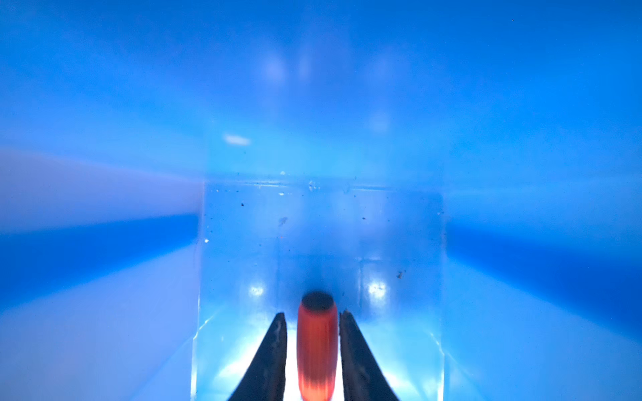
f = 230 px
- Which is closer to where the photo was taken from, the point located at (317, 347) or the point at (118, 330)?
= point at (118, 330)
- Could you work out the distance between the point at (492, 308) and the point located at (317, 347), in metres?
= 0.070
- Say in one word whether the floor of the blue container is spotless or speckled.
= Speckled
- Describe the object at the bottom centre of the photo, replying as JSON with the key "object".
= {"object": "red-orange rounded cylinder with a black end"}
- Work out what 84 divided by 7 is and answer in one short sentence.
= 84 divided by 7 is 12.
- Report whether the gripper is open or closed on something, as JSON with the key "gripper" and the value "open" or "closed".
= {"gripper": "closed"}
